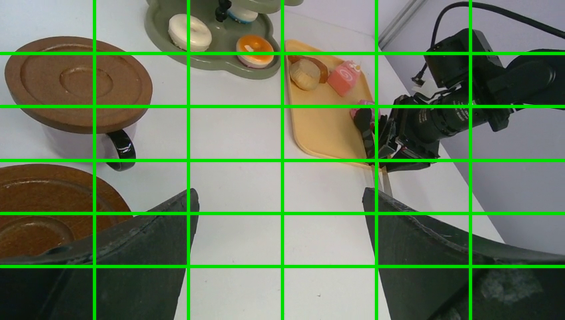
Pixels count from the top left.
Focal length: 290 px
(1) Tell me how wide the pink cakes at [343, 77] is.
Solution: about 0.057 meters
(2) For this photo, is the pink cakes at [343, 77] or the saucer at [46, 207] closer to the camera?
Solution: the saucer
